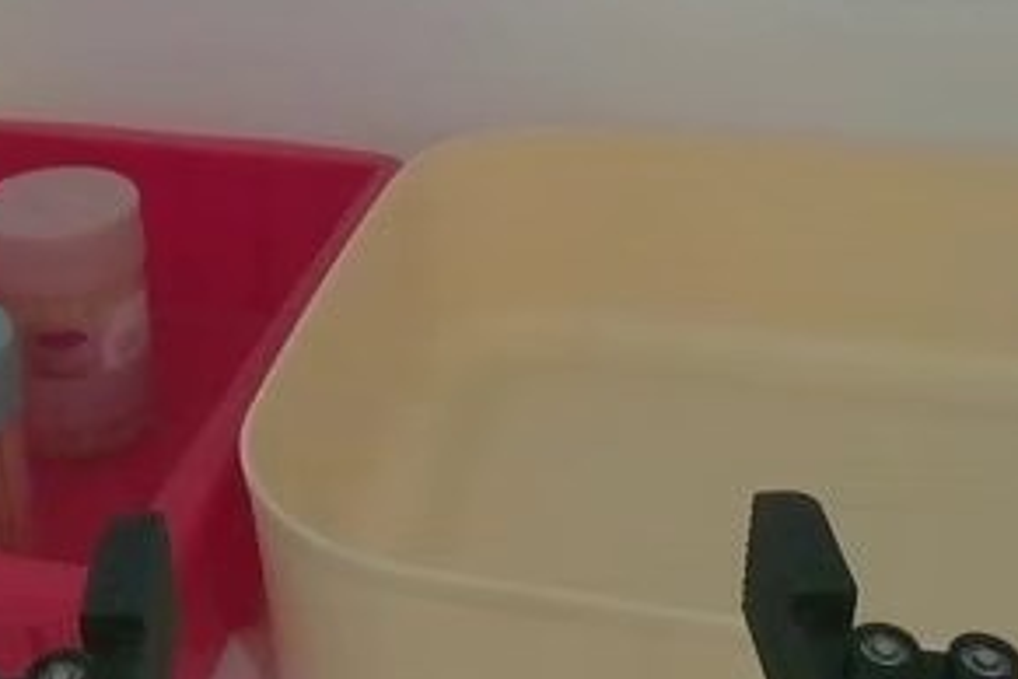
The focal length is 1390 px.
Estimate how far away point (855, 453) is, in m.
0.446
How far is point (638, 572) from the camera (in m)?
0.393
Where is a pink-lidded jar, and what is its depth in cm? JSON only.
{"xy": [57, 232], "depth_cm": 39.8}
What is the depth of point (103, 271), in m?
0.407
